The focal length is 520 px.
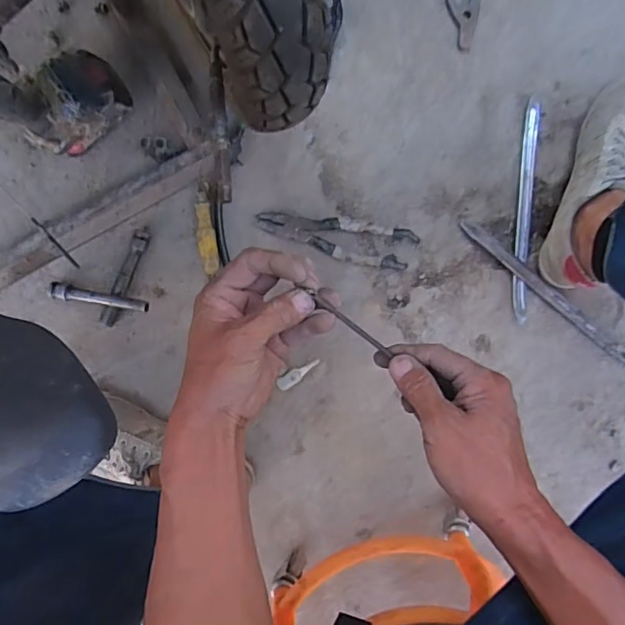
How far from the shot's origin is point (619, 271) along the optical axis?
1.754ft

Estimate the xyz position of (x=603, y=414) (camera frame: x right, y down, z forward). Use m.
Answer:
(0.404, 0.142, 0.724)

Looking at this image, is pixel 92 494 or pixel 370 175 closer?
pixel 92 494

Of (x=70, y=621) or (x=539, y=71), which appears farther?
(x=539, y=71)

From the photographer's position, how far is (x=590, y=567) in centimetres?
30.8

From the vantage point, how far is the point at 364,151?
2.277 feet

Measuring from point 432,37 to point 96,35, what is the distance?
438mm

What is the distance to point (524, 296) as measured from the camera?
708mm

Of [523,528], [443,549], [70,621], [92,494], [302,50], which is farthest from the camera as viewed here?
[443,549]

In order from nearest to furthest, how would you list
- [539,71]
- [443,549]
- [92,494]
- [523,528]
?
[523,528] → [92,494] → [443,549] → [539,71]

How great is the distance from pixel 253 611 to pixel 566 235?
550 mm

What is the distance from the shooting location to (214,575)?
345mm

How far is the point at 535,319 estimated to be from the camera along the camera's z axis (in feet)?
2.326

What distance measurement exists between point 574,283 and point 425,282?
0.612 ft

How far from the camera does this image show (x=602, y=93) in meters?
0.680

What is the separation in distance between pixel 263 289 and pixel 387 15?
0.481 metres

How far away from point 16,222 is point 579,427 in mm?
810

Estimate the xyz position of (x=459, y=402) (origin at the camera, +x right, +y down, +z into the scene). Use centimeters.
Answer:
(10.2, 6.2, 36.2)

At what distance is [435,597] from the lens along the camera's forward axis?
27.65 inches

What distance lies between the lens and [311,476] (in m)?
0.711

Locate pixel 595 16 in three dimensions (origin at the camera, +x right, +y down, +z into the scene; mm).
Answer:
(376, -393, 693)

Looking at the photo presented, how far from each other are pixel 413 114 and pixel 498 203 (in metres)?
0.166

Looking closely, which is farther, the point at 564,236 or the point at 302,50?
the point at 564,236
